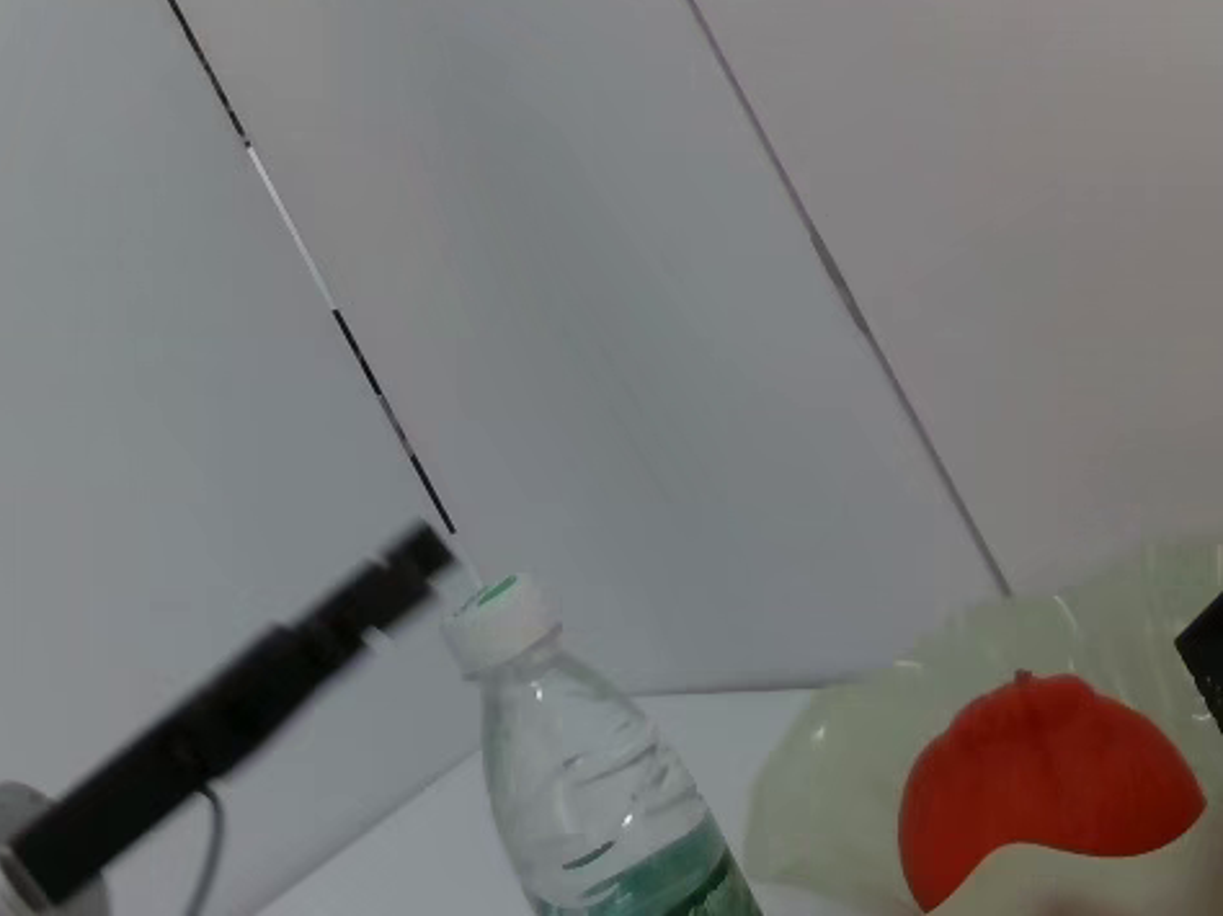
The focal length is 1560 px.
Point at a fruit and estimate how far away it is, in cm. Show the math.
Position in the image: (1048, 785)
Edges: (902, 810), (1167, 740)
Apparent span = √((1167 - 902)² + (810 - 740)²) = 274 px
Physical span ≈ 7.9 cm
Depth = focal length × physical span / apparent span = 1560 × 7.9 / 274 = 45.0 cm
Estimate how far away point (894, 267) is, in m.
0.634
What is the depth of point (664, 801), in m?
0.451
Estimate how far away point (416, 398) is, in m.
0.969
